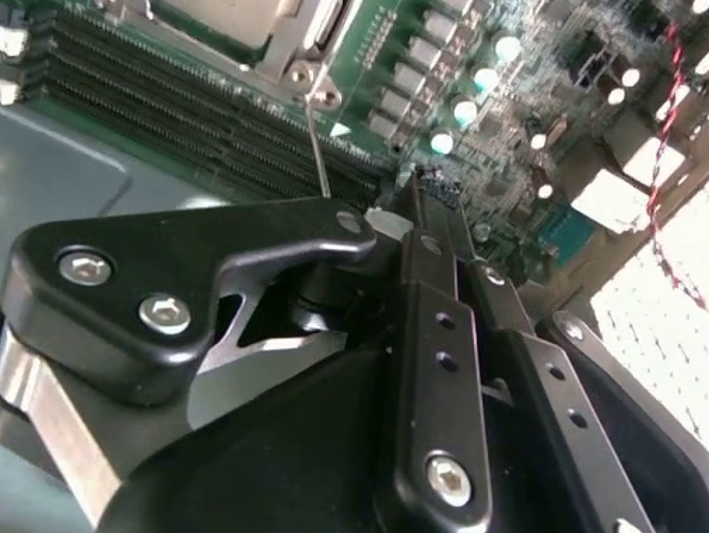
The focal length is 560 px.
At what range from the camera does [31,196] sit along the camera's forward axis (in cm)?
19.7

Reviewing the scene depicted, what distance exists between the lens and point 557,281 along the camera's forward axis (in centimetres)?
22.3

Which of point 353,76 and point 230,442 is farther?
point 353,76

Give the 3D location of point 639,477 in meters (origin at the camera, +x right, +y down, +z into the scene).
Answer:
(0.049, 0.036, 0.093)

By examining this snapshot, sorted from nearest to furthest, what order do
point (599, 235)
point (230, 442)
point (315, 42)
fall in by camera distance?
point (230, 442)
point (315, 42)
point (599, 235)

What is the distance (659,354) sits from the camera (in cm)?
16.1

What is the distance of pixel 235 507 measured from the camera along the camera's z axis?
2.31 inches

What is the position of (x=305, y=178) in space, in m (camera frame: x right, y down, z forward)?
(-0.020, -0.036, 0.226)

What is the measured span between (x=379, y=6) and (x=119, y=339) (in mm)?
155

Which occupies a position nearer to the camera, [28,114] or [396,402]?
[396,402]

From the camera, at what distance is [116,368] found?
69 mm

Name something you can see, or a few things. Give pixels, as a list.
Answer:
- twisted wire (656, 238)

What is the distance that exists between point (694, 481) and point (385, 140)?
0.16 m

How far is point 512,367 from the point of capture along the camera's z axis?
9.4cm

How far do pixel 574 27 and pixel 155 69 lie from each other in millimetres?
150

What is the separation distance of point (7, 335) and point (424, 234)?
0.08 meters

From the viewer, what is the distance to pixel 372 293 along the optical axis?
0.11 meters

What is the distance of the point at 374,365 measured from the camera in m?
0.09
